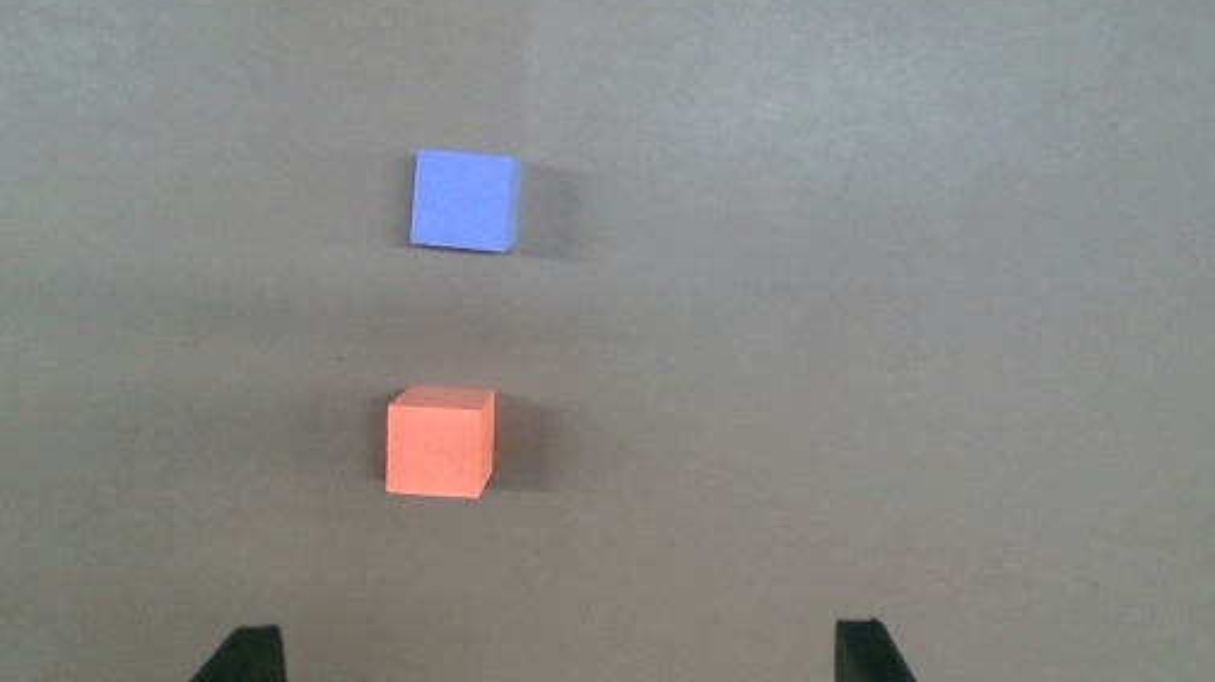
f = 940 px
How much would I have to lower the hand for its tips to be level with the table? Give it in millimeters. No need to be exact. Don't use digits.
Four hundred ninety-eight millimetres.
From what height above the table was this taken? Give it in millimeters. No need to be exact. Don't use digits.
Six hundred fifty-two millimetres.
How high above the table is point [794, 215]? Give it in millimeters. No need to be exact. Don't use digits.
Zero millimetres.
